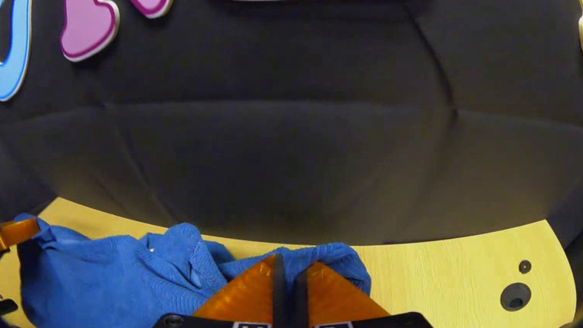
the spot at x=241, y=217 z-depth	29.5 centimeters
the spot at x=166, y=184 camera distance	27.3 centimeters
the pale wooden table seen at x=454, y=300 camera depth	20.1 centimeters
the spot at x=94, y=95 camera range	19.4 centimeters
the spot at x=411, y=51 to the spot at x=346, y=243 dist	26.6 centimeters
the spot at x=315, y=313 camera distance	8.0 centimeters
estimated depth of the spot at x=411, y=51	13.5 centimeters
